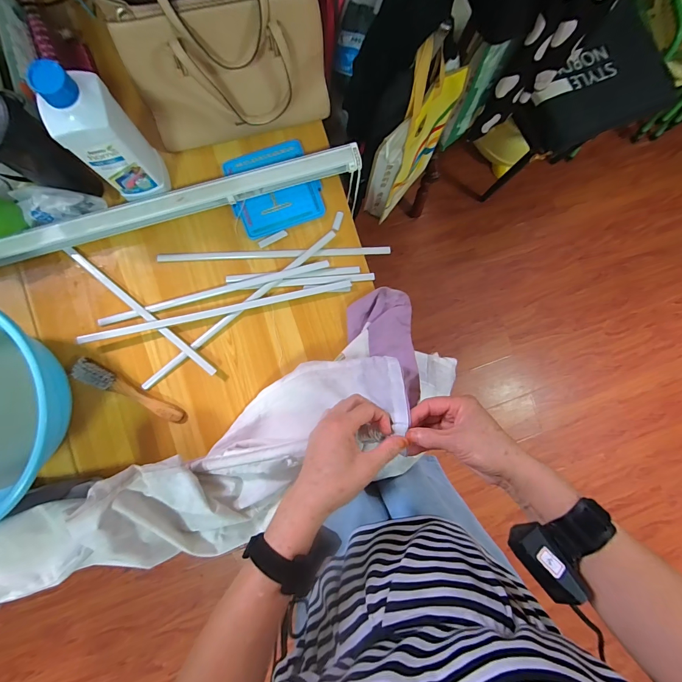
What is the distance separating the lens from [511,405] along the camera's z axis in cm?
139.1

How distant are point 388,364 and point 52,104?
535 millimetres

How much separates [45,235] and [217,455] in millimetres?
458

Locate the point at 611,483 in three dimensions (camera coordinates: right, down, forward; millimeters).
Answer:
(1069, 562, 1372)

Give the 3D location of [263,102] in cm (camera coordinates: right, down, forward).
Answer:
(-12.4, -38.4, 56.0)

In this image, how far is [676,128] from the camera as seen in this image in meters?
1.422

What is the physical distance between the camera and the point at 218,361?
0.613m

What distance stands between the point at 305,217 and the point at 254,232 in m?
0.096

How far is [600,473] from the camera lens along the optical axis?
136.7 cm

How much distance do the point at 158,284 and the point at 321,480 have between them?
1.527 ft

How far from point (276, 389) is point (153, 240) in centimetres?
35.2

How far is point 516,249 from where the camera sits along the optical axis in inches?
54.21

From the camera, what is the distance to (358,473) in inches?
14.11

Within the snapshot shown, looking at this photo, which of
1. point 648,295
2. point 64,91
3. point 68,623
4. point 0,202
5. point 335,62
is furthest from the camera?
point 648,295

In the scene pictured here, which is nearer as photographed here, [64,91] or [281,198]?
[64,91]

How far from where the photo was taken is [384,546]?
17.91 inches

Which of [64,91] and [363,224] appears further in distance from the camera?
[363,224]

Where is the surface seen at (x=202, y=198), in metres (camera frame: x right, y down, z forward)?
(-0.238, -0.245, 0.598)

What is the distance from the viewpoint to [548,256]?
4.541ft

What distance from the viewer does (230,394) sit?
2.012ft

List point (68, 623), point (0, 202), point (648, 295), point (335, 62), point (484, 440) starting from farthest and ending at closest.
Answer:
point (648, 295)
point (68, 623)
point (335, 62)
point (0, 202)
point (484, 440)

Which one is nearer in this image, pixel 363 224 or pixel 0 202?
pixel 0 202

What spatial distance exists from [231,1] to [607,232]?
153.1 centimetres
